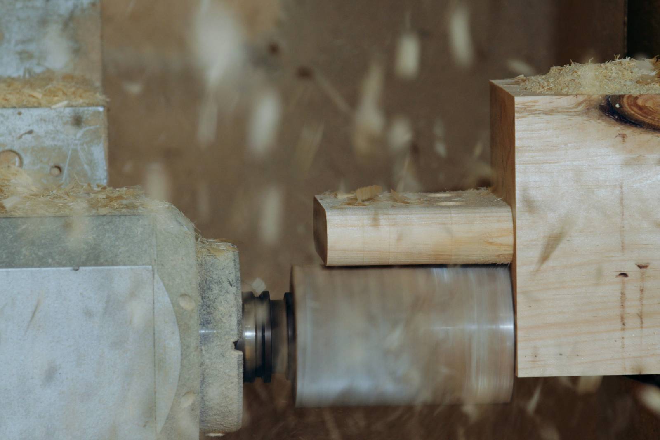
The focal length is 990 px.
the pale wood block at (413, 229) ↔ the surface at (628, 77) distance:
0.13 meters.
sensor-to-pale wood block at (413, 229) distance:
0.50 meters.
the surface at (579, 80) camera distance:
0.49 meters.
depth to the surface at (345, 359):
0.50 meters.
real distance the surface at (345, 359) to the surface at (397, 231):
0.07 meters.
